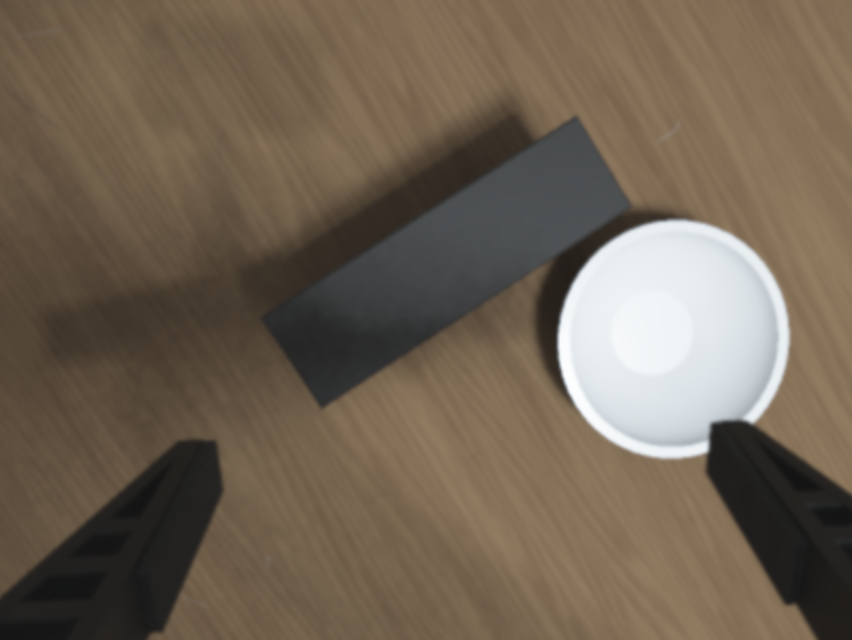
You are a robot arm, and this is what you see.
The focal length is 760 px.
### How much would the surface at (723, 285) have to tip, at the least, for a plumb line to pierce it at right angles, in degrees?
43°

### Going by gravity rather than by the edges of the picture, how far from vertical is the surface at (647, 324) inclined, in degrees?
90°

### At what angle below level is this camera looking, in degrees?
84°

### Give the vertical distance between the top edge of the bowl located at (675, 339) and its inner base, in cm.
2.5 centimeters

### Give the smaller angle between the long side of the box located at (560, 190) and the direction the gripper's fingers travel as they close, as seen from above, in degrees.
31°

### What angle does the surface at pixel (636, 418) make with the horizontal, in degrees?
46°

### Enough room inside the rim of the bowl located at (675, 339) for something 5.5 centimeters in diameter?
yes

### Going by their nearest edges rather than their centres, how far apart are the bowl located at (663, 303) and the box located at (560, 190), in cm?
1.1 centimeters

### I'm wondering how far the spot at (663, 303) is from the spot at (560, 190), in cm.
9.4 centimeters

